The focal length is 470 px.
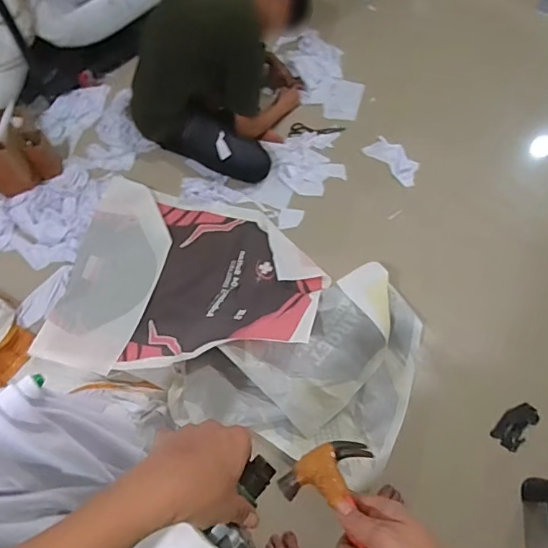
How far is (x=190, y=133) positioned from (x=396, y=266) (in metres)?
0.872

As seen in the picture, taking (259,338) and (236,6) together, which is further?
(236,6)

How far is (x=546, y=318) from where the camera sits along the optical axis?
137.2cm

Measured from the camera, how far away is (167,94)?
1656mm

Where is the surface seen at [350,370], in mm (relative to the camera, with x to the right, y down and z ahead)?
(218, 275, 1343)

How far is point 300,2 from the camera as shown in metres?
1.549

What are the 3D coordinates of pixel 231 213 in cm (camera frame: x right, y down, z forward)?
(-14.9, -21.6, 167.6)

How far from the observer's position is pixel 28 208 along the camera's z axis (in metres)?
1.654

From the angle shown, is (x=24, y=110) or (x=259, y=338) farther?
(x=24, y=110)

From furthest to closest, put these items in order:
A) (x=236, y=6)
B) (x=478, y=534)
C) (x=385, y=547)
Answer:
(x=236, y=6), (x=478, y=534), (x=385, y=547)

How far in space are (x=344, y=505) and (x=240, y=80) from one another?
146.1 centimetres

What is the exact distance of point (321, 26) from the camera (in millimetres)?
2178

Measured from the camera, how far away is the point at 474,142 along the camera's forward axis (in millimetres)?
1712

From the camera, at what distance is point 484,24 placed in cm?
202.5

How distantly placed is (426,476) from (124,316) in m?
1.014

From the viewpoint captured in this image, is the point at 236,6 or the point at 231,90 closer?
the point at 236,6

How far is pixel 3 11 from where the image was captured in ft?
5.122

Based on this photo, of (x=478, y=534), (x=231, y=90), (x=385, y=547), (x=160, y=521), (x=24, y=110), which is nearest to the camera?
(x=160, y=521)

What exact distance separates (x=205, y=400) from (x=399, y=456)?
1.991 feet

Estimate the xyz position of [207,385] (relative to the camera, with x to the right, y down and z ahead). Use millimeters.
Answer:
(-183, 308, 1302)

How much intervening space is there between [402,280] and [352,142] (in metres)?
0.578

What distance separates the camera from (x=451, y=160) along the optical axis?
1697mm

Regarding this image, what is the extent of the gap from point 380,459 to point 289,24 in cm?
139.3
